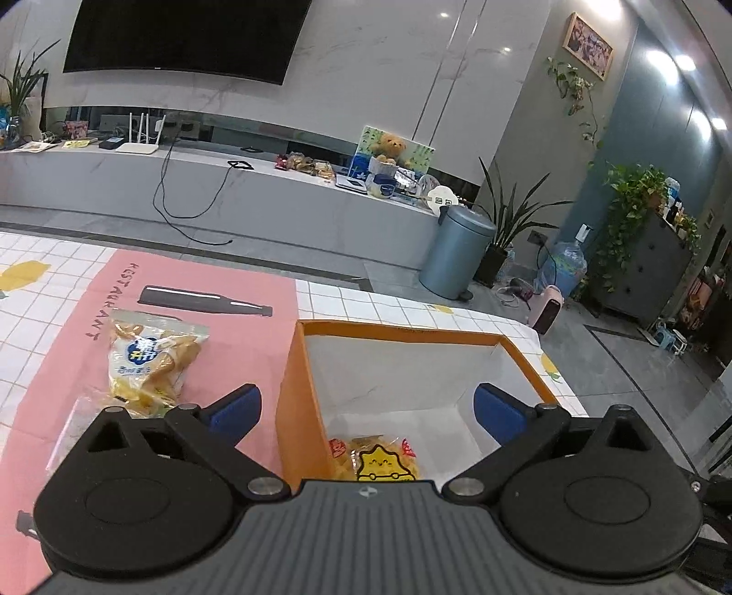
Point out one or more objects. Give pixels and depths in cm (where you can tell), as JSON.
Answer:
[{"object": "pink mat", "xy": [69, 365]}, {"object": "clear wrapped snack", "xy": [78, 411]}, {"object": "yellow waffle snack pack", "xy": [382, 461], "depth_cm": 24.2}]

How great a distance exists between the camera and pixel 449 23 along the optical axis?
46.06 inches

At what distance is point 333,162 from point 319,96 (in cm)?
33.9

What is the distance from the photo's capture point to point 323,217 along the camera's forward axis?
4.625ft

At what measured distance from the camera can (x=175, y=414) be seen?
0.275ft

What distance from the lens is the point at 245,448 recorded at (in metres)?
0.253

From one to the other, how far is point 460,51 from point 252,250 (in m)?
1.365

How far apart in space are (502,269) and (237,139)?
1.534 meters

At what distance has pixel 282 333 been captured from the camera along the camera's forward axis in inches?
15.18

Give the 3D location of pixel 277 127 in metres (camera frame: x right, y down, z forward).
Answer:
(-0.411, -0.828, 1.382)

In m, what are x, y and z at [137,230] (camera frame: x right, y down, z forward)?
(-0.958, -0.319, 1.174)

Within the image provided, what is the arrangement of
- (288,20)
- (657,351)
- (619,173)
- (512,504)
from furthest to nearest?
(657,351)
(619,173)
(288,20)
(512,504)

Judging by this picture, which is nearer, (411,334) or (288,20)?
(411,334)

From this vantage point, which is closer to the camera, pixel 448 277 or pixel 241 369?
pixel 241 369

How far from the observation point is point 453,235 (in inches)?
55.01

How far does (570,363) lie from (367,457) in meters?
1.504

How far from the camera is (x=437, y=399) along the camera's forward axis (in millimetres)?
349

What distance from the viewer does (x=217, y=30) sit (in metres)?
0.959
